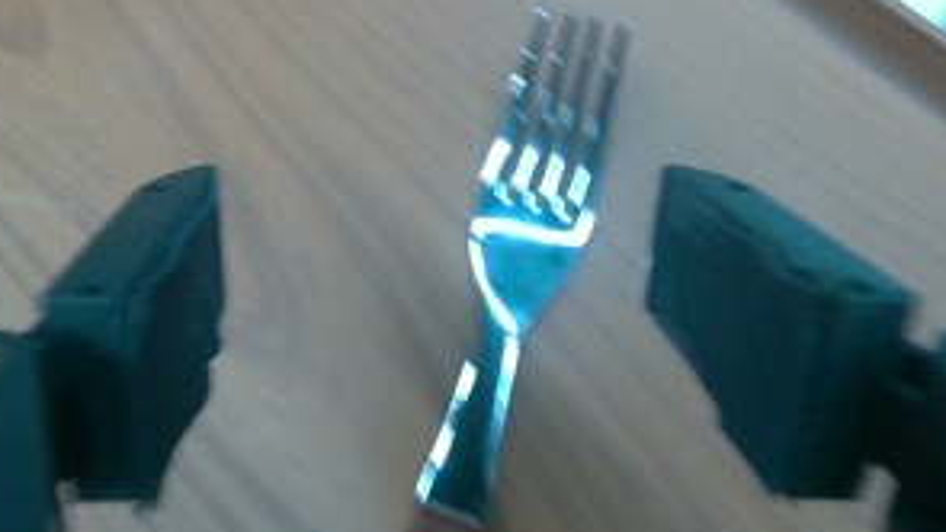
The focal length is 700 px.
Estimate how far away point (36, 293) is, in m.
0.166
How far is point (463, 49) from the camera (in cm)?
17.4
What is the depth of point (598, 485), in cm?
13.9
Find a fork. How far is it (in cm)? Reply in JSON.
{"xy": [533, 222], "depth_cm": 15.8}
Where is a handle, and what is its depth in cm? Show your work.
Pixel: (456, 469)
Opposite edges: (437, 436), (497, 448)
Span in the image = √((497 − 437)² + (448 − 436)²) = 61 px
Real span ≈ 1.2 cm
Distance from the camera = focal length × real span ÷ span in the image = 700 × 1.2 ÷ 61 = 13.8 cm
